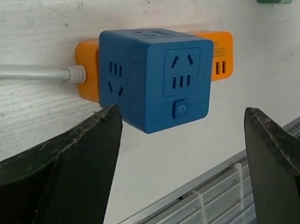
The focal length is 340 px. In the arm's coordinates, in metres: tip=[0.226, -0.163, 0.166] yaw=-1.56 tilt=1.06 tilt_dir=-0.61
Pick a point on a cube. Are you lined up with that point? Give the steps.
Cube: pixel (155, 78)
Where the gripper would land if lowered straight down: (44, 84)
Offset right in the image ≈ 0.032 m
Offset up in the image ≈ 0.010 m
Image right, in the arm's axes = (cos(yaw), sin(yaw)) = (cos(-1.56), sin(-1.56)) = (0.011, -1.000)
Image up, in the arm's axes = (-sin(yaw), cos(yaw)) = (1.000, 0.011)
Move = offset right * image right + offset up * image up = 0.032 * (0.011, -1.000) + 0.010 * (1.000, 0.011) = (0.010, -0.032) m
Goal = tip + move = (0.226, -0.163) + (0.010, -0.032) = (0.236, -0.195) m
Length of the move = sqrt(0.010^2 + (-0.032)^2) = 0.034 m
Lined up (within 0.02 m)? 0.034 >= 0.02, so no
